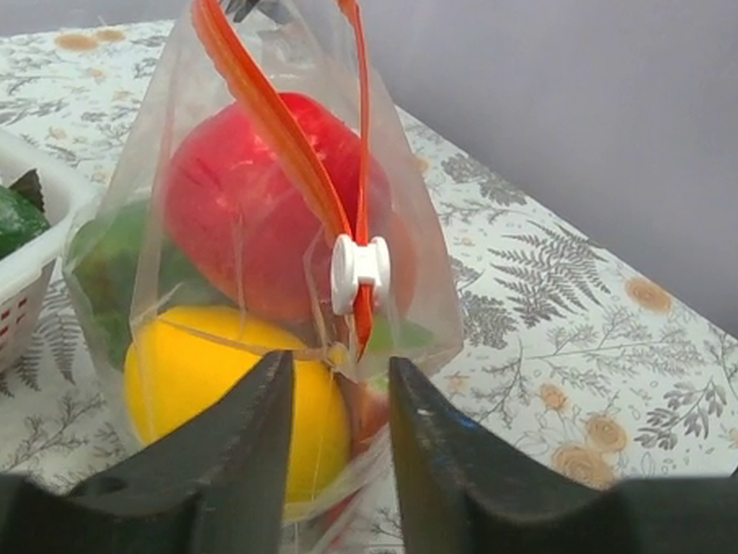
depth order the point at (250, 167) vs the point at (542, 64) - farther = The point at (542, 64).
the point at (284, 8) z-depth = 26.4cm.
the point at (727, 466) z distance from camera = 41.8cm.
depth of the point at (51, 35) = 63.6cm.
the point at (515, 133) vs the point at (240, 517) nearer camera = The point at (240, 517).
